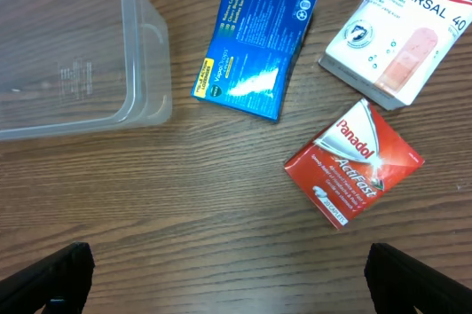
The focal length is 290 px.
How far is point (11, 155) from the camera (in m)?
0.336
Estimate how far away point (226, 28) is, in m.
0.251
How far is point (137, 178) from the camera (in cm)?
30.5
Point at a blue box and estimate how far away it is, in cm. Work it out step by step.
Pixel: (262, 22)
Opposite edges: (214, 33), (295, 59)
Span in pixels = √((295 − 214)² + (59 − 33)²) = 85 px
True span ≈ 7.4 cm
Depth = focal length × true span ÷ span in pixels = 290 × 7.4 ÷ 85 = 25.2 cm
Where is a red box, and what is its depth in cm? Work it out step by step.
Pixel: (357, 159)
Opposite edges: (310, 197), (394, 130)
Span in pixels = √((394 − 310)² + (197 − 130)²) = 107 px
True span ≈ 8.6 cm
Depth = focal length × true span ÷ span in pixels = 290 × 8.6 ÷ 107 = 23.3 cm
